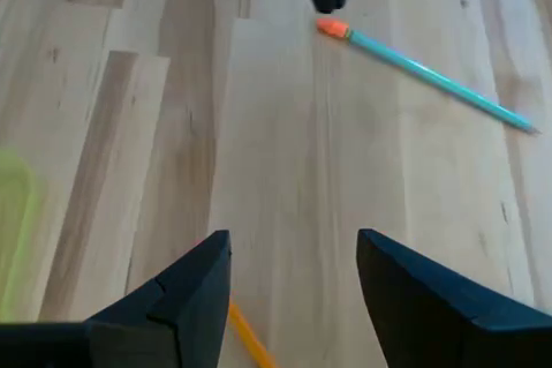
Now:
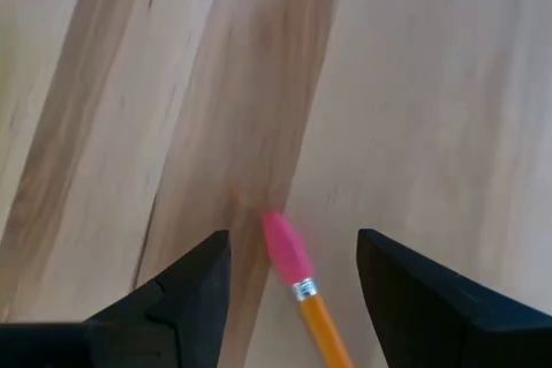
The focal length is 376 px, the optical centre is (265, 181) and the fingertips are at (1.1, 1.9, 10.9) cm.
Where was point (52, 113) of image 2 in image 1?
[69, 222]
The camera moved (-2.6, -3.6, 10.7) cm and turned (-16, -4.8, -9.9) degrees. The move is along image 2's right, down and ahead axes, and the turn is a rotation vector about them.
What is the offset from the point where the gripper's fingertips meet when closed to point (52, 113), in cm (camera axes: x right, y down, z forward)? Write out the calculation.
In image 1: (69, 222)
Lens distortion: small
Without the rotation = (69, 222) rotated by (16, 4.8, 9.9) degrees = (109, 86)
Disparity in x = 109 − 52 = 57 px
Pixels from centre = 109 − 265 = -156 px
Depth = (focal length × move right − pixels from centre × move ahead) ÷ disparity = (376 × (-2.6) − (-156) × 10.7) ÷ 57 = (-977.6 − (-1669.2)) ÷ 57 = 691.6 ÷ 57 = 12.1 cm
Right of the camera = (x − centre x) × depth ÷ focal length = (52 − 265) × 12.1 ÷ 376 = -6.9 cm
Down from the camera = (y − centre y) × depth ÷ focal length = (113 − 181) × 12.1 ÷ 376 = -2.2 cm
Offset = (right, down, depth) − fingertips = (-6.9, -2.2, 12.1) − (1.1, 1.9, 10.9) = (-8.0, -4.1, 1.2) cm
Between the fingers? no
